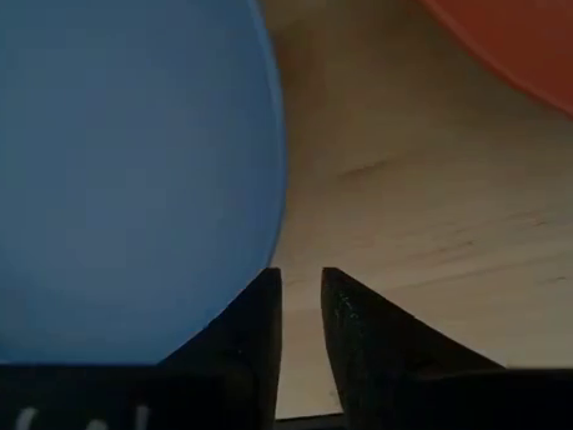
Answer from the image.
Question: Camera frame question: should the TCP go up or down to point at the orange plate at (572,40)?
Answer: Up

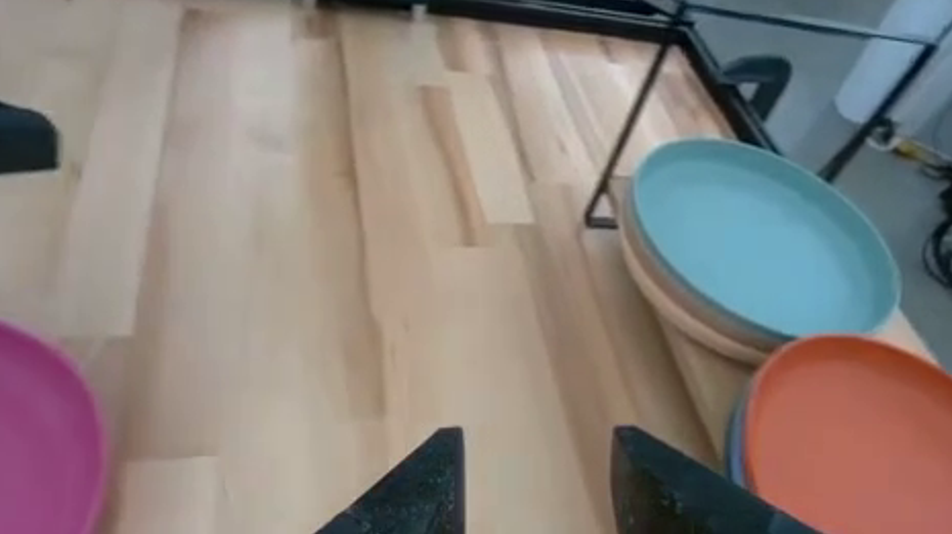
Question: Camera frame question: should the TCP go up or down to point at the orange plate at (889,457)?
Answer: Down

